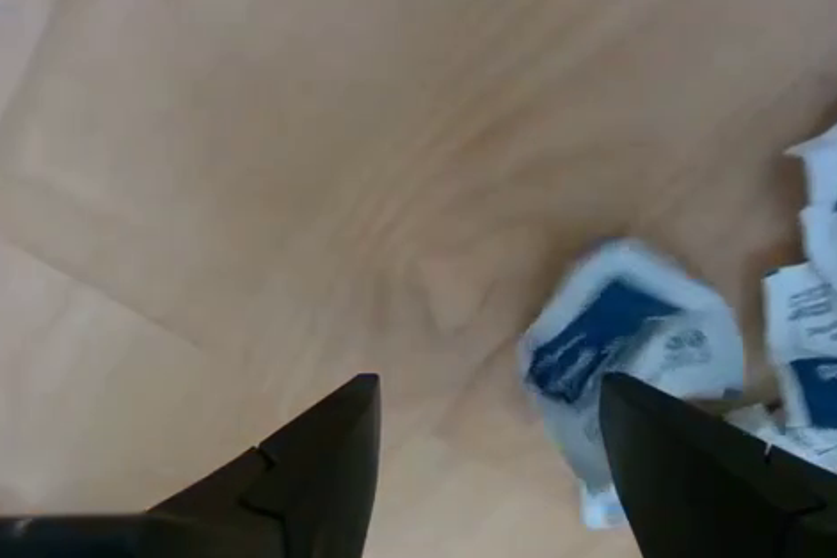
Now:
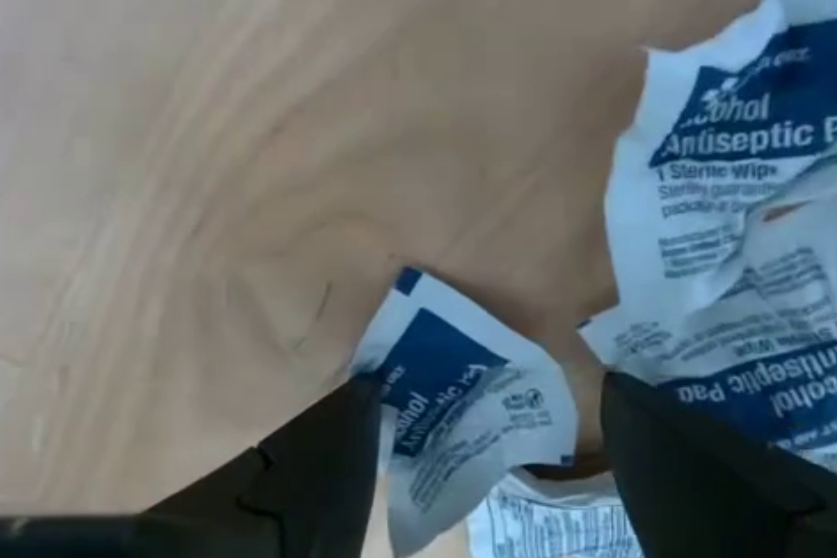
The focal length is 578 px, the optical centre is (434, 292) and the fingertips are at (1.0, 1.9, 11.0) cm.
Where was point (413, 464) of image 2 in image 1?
[576, 409]
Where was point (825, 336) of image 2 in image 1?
out of view
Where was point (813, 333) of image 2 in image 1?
out of view
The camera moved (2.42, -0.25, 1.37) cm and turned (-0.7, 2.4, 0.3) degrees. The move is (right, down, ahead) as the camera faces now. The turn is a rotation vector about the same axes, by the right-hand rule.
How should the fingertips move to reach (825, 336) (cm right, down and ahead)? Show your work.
Same point in image 1: out of view, so can't triangulate
Depth ≈ 9.1 cm
Right of the camera = (x - centre x) · depth / focal length = (825 - 434) · 9.1 / 578 = 6.2 cm
Down from the camera = (y - centre y) · depth / focal length = (336 - 292) · 9.1 / 578 = 0.7 cm
From the fingertips = (right, down, depth) - fingertips = (6.2, 0.7, 9.1) - (1.0, 1.9, 11.0) = (5.2, -1.2, -1.9) cm
Would the fingertips close on that exact spot? no
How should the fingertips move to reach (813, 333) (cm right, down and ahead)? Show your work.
Same point in image 1: out of view, so can't triangulate
Depth ≈ 9.1 cm
Right of the camera = (x - centre x) · depth / focal length = (813 - 434) · 9.1 / 578 = 6.0 cm
Down from the camera = (y - centre y) · depth / focal length = (333 - 292) · 9.1 / 578 = 0.6 cm
From the fingertips = (right, down, depth) - fingertips = (6.0, 0.6, 9.1) - (1.0, 1.9, 11.0) = (5.0, -1.3, -1.9) cm
Would the fingertips close on that exact spot? no
